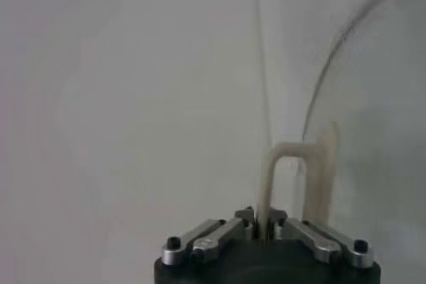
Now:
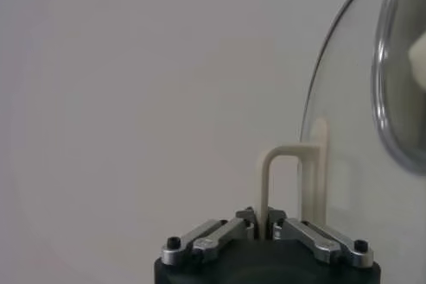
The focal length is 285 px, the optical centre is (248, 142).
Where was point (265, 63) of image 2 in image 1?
out of view
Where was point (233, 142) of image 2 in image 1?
[59, 33]
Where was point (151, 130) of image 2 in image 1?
out of view
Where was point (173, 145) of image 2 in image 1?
out of view
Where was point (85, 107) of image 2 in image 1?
out of view
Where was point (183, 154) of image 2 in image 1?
[7, 58]
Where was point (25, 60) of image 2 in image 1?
out of view
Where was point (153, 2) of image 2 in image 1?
out of view
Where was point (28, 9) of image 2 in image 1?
out of view
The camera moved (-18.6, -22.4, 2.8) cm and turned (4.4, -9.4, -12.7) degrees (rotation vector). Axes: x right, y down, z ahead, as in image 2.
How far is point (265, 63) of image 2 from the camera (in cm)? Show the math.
Match in image 1: out of view, so can't triangulate
Depth by eye: about 55.8 cm
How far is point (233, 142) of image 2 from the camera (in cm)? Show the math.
Match in image 1: (59, 33)
Lens distortion: small
Corrected for the turn = (59, 33) rotated by (-4.4, 9.4, 12.7) degrees = (146, 35)
Disparity in y = 35 - 142 = -107 px
Pixels from centre = 35 - 142 = -107 px
Depth = (focal length * move down - pixels from centre * move ahead) / disparity = (285 * (-22.4) - (-107) * 2.8) / (-107) = (-6384 - (-299.6)) / (-107) = -6084.4 / (-107) = 56.9 cm
